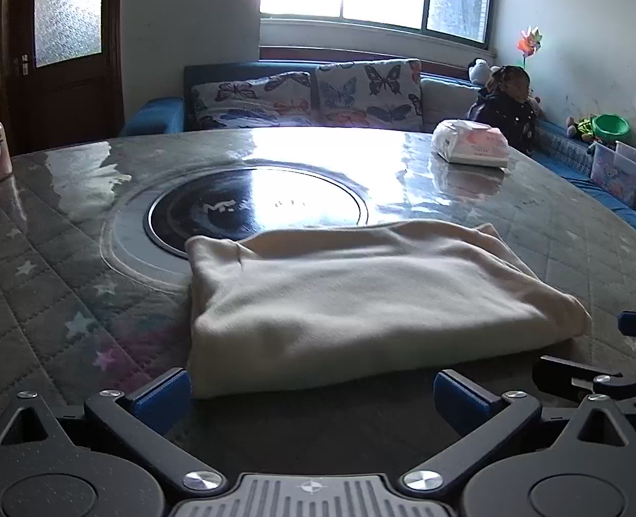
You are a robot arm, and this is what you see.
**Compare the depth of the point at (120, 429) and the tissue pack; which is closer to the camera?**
the point at (120, 429)

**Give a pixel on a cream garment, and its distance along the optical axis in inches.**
(362, 298), 9.4 inches

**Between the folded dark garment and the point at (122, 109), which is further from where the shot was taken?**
folded dark garment not found

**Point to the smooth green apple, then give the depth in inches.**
not visible

